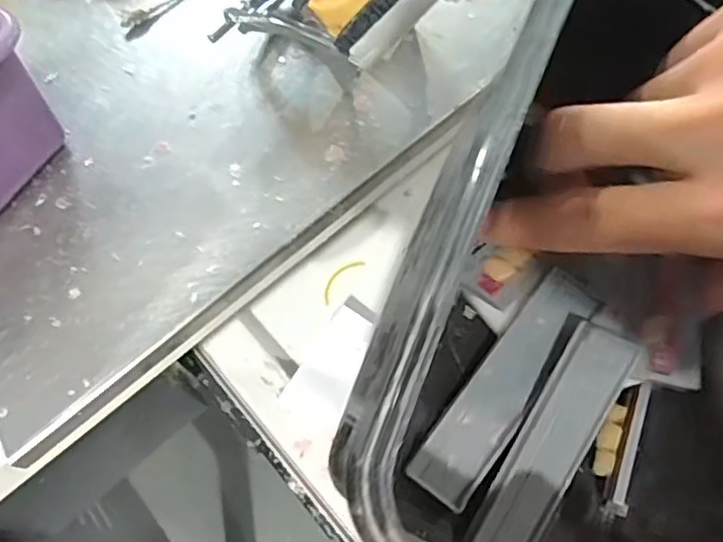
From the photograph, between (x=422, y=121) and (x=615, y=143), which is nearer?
(x=615, y=143)

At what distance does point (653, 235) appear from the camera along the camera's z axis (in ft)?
0.559

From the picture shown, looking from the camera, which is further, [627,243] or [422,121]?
[422,121]

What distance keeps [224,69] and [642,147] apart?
8.53 inches

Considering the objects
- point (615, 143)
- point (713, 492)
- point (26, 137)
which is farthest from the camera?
point (26, 137)

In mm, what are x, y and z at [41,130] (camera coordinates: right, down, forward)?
(-143, -63, 288)

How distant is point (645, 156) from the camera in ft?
0.558

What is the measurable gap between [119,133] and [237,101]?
58 mm

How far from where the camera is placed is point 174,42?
33.1 centimetres

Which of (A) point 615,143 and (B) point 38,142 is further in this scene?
(B) point 38,142

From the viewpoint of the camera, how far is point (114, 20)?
1.113 feet

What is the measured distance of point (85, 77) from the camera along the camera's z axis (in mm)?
324

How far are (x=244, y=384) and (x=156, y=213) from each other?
148 millimetres

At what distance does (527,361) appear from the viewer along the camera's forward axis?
213 millimetres

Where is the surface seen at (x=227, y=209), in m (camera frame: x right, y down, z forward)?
(-0.060, -0.028, 0.289)

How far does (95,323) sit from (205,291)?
47 millimetres

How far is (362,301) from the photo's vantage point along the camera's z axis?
0.456 metres

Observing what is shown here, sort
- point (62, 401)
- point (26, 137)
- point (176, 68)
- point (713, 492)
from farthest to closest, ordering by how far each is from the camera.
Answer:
point (176, 68) > point (26, 137) > point (62, 401) > point (713, 492)

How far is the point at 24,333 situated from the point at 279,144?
137 millimetres

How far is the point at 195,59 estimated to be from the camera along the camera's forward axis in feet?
1.063

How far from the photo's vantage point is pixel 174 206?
0.290 meters

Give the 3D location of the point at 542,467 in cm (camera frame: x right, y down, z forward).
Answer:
(5.7, 6.2, 20.4)

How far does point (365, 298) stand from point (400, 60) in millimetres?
187
